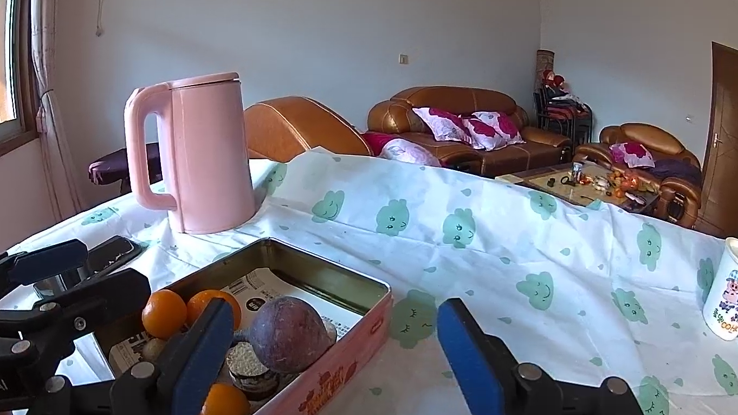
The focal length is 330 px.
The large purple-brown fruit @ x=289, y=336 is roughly 4 cm across.
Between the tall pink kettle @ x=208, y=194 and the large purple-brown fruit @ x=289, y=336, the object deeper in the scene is the tall pink kettle.
